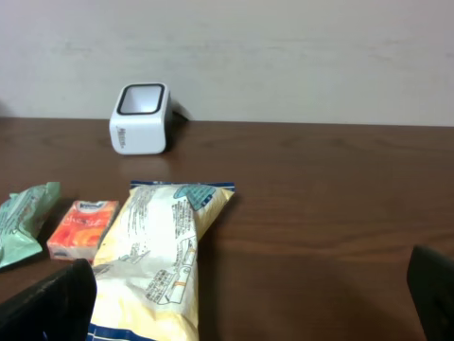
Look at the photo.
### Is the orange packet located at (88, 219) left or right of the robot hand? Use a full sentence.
With respect to the fingers, the orange packet located at (88, 219) is located on the left.

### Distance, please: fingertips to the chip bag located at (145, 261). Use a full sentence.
Distance from the claw tips to the chip bag located at (145, 261) is estimated at 7.6 in.

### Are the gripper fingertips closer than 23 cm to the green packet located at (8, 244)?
no

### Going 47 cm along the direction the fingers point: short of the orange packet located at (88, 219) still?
no

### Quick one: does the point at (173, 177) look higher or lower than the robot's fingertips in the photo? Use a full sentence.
In the photo, the point at (173, 177) appears higher than the robot's fingertips.

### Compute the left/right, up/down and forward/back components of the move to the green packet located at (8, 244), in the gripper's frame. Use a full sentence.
The gripper should go 9.2 in left, 4.7 in down and 6.6 in forward.

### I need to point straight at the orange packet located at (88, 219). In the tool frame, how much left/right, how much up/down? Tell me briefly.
You'd move 6.7 in left and 4.5 in down.

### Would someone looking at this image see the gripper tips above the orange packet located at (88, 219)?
No.

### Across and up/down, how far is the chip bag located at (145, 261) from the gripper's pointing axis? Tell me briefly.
Go 3.4 in left and 4.3 in down.

